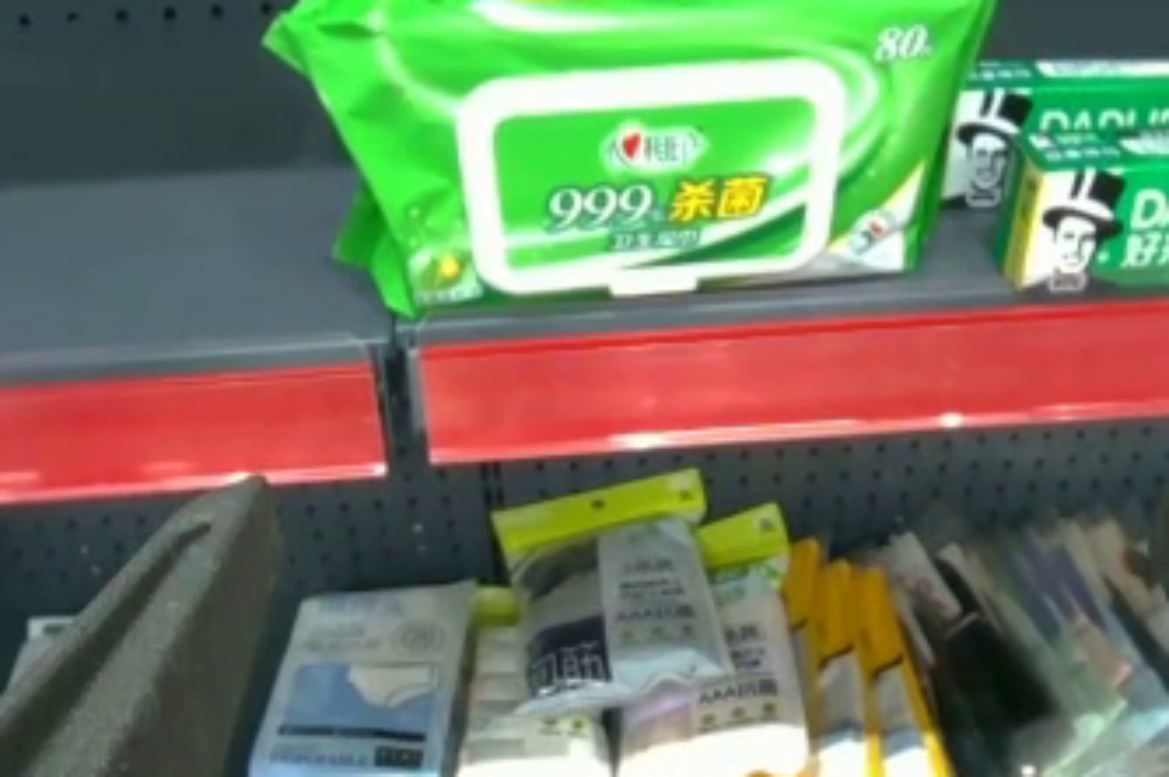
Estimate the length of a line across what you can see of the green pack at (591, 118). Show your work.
Real size ≈ 18.2 cm
Edge pixels: (339, 134), (954, 97)
Apparent size = √((954 - 339)² + (134 - 97)²) = 616 px
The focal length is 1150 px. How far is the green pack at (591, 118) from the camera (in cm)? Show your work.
Depth = focal length × real size / apparent size = 1150 × 18.2 / 616 = 34.0 cm
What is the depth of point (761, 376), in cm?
37.8
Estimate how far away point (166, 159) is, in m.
0.486
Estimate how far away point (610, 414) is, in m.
0.379
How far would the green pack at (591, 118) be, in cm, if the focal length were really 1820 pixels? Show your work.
Depth = focal length × real size / apparent size = 1820 × 18.2 / 616 = 53.8 cm
